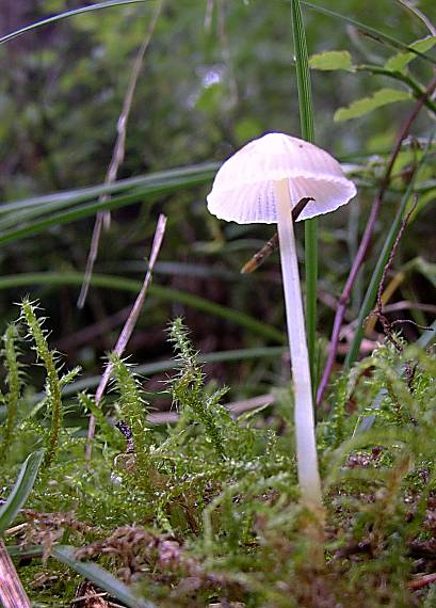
Prompt: The mushroom stem seen at (x=296, y=352) — how wide is it in reality?
Response: 0.2 centimeters

Prompt: How do the mushroom stem seen at (x=296, y=352) and the grass blade seen at (x=381, y=267) compare, which is closer to the camera?
(A) the grass blade
(B) the mushroom stem
Response: B

Prompt: Compute the real length of the brown twig seen at (x=129, y=325).
(A) 4.1 centimeters
(B) 6.0 centimeters
Response: A

Prompt: From the image, estimate how long the mushroom stem seen at (x=296, y=352) really is.
(A) 4.3 centimeters
(B) 11.3 centimeters
(C) 7.0 centimeters
Response: A

Prompt: What depth does the camera see the brown twig seen at (x=129, y=325) at?
(A) 57.5 centimeters
(B) 30.0 centimeters
(C) 8.2 centimeters
(D) 15.7 centimeters
Response: D

Prompt: Give me the range from the camera to the mushroom cap seen at (x=275, y=165).
(A) 12.1 centimeters
(B) 6.3 centimeters
(C) 3.3 centimeters
Response: A

